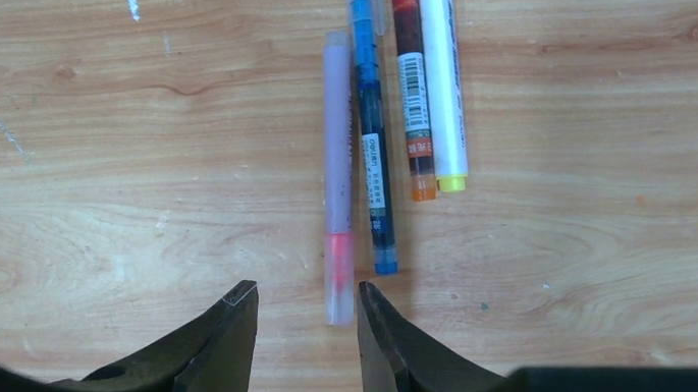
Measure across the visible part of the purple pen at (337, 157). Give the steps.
Actual size ≈ 12.0 cm
Opposite edges: (336, 32), (340, 325)
Size in the image = sqrt((340 - 336)^2 + (325 - 32)^2) = 293 px
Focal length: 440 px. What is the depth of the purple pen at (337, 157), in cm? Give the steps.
Depth = focal length * actual size / size in the image = 440 * 12.0 / 293 = 18.0 cm
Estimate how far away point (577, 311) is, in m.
0.18
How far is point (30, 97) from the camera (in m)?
0.20
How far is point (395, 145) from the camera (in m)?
0.18
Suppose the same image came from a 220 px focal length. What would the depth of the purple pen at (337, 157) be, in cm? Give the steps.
Depth = focal length * actual size / size in the image = 220 * 12.0 / 293 = 9.0 cm
